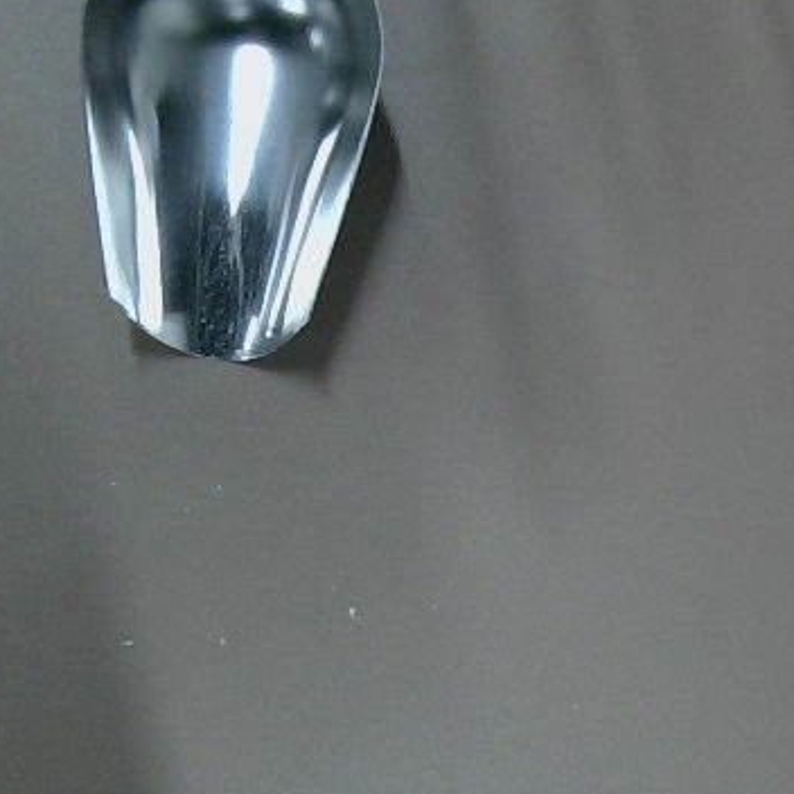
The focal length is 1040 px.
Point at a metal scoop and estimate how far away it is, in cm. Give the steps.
Location: (228, 86)
Opposite edges: (93, 170), (355, 170)
Span in pixels = 355 - 93 = 262 px
Physical span ≈ 8.8 cm
Distance from the camera = focal length × physical span / span in pixels = 1040 × 8.8 / 262 = 34.9 cm
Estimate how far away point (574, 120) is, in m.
0.39
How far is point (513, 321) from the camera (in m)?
0.39
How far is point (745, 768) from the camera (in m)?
0.39
